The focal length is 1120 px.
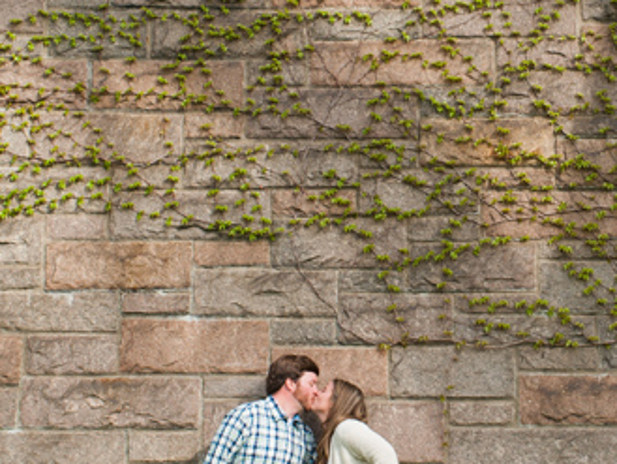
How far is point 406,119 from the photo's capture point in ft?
18.1

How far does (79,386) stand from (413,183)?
6.09ft

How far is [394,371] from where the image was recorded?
17.6 feet

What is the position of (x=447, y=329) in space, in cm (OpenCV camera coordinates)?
(67, 47, 536)

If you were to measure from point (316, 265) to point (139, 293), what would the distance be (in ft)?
2.81

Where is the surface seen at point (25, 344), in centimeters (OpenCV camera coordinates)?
(-133, 54, 565)

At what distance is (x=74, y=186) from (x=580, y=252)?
2.48 metres

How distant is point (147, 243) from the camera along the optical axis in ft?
18.4

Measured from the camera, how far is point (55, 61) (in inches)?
229

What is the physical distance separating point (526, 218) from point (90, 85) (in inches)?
88.4

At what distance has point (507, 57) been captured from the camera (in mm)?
5495

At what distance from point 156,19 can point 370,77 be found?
1.11 meters

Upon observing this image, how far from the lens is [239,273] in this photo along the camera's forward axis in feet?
18.1

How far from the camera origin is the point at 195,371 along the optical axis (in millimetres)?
5494

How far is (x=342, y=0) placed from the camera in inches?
222

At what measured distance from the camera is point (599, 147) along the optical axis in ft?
17.6

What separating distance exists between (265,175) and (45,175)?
1.07 meters

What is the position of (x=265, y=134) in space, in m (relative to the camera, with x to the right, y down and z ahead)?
(-0.20, -0.48, 5.60)
